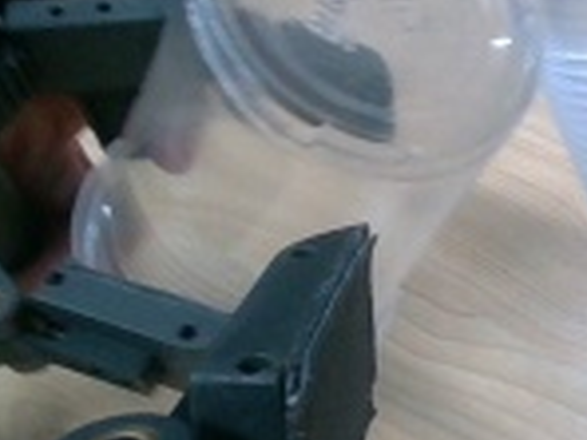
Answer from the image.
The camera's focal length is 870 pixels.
**Question:** Order the spot at pixel column 577, row 101 and the spot at pixel column 1, row 370 by distance to the camera: which is closest? Reply in plain English.
**Answer:** The spot at pixel column 577, row 101, by the look of it.

**Question:** What's the range from the camera to the spot at pixel column 466, row 279? Answer in a sentence.
**Answer:** It's 0.298 meters away.

**Question:** Which sits in front relative to the camera, the spot at pixel column 569, row 144 or the spot at pixel column 148, row 235? Tell me briefly.
**Answer:** The spot at pixel column 148, row 235, I think.

**Question:** Report the depth value at the spot at pixel column 434, row 247. Tell me briefly.
**Answer:** Roughly 0.318 meters.

**Question:** how far is the spot at pixel column 569, row 144 from the spot at pixel column 148, row 235 in real life
Answer in a sentence.
**Answer:** The distance is about 0.124 meters.

**Question:** Could you tell me how far apart the spot at pixel column 577, row 101 and the spot at pixel column 1, row 9 really are? Tell me briefly.
**Answer:** roughly 0.137 meters

**Question:** Tell me the distance between the spot at pixel column 1, row 370 and the spot at pixel column 434, row 247. Tell me briefly.
**Answer:** approx 0.206 meters

